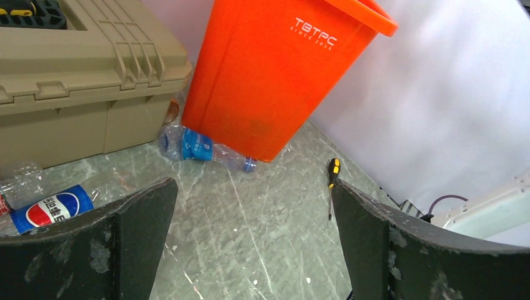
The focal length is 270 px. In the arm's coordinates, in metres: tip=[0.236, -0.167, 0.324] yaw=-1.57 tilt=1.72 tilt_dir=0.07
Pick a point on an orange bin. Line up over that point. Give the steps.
Orange bin: at (282, 46)
Spot straight below the gripper: below the picture
Offset right in the picture ≈ 0.049 m
Offset up in the picture ≈ 0.343 m
Picture right, in the arm's axes = (cos(yaw), sin(yaw)) = (cos(-1.57), sin(-1.57)) = (0.001, -1.000)
Picture up, in the arm's axes = (-sin(yaw), cos(yaw)) = (1.000, 0.001)
Move = offset right × picture right + offset up × picture up = 0.049 × (0.001, -1.000) + 0.343 × (1.000, 0.001) = (0.343, -0.049) m
New position = tip + move = (0.236, -0.167) + (0.343, -0.049) = (0.579, -0.216) m
Length of the move = √(0.343² + (-0.049)²) = 0.346 m
Lined up to begin with (within 0.02 m)? 0.346 ≥ 0.02, so no
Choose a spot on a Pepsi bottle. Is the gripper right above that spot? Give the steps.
Pepsi bottle: at (105, 187)
Spot straight below the gripper: below the picture
Offset right in the picture ≈ -0.135 m
Offset up in the picture ≈ 0.183 m
Picture right, in the arm's axes = (cos(yaw), sin(yaw)) = (cos(-1.57), sin(-1.57)) = (0.001, -1.000)
Picture up, in the arm's axes = (-sin(yaw), cos(yaw)) = (1.000, 0.001)
Move = offset right × picture right + offset up × picture up = -0.135 × (0.001, -1.000) + 0.183 × (1.000, 0.001) = (0.183, 0.135) m
New position = tip + move = (0.236, -0.167) + (0.183, 0.135) = (0.419, -0.032) m
Length of the move = √(0.183² + 0.135²) = 0.227 m
Lined up (within 0.02 m)? 0.227 ≥ 0.02, so no
